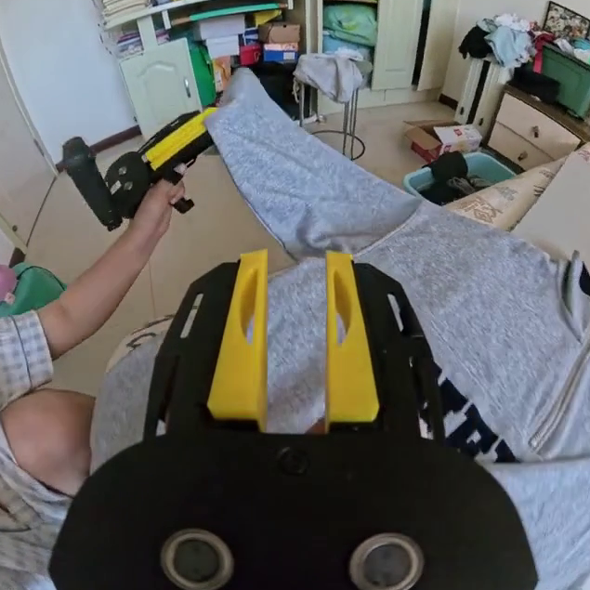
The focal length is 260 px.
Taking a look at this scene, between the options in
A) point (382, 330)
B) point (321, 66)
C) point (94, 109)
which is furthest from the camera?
point (94, 109)

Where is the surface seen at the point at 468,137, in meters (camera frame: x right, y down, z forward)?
(1.156, -0.987, 1.276)

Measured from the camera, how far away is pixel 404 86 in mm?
1779

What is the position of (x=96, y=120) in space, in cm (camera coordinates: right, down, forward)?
(-174.6, -142.9, 151.5)

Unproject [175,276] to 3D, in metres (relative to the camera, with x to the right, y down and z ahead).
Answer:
(-0.537, -0.072, 1.098)

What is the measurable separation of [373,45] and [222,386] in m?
2.442

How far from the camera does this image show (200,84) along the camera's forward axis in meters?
1.396

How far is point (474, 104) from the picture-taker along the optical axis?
129.6 cm

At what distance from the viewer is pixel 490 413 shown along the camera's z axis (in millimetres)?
233

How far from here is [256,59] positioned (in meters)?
1.486

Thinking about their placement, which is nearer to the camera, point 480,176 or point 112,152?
point 480,176

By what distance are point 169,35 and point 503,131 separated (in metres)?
2.334

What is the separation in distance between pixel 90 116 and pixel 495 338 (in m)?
2.793

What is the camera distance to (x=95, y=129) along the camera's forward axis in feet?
5.166

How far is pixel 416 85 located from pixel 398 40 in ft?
1.755

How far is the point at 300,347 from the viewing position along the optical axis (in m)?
0.295

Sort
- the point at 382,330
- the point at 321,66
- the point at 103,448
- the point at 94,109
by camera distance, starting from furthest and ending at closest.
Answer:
the point at 94,109
the point at 321,66
the point at 103,448
the point at 382,330

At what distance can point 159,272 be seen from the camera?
3.636ft

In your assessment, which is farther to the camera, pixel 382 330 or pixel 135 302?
pixel 135 302

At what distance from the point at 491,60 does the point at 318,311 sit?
203.4 cm

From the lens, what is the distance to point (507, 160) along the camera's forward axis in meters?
1.281

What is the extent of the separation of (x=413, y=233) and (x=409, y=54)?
2.365 m

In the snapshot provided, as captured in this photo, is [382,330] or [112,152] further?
[112,152]
